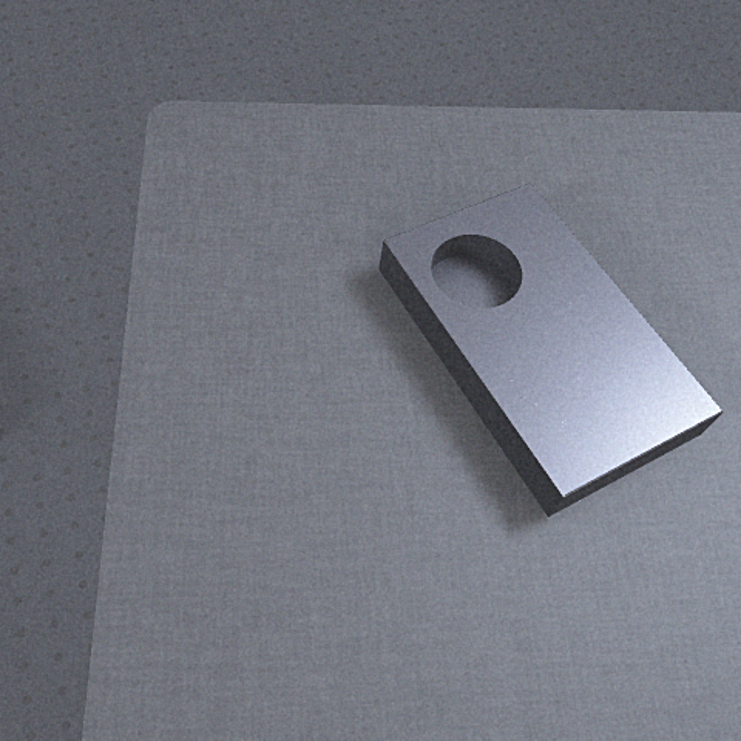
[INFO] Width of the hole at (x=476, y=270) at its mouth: 1 inch
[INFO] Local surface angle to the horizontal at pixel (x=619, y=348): 0 deg
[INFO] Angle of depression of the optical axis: 59 deg
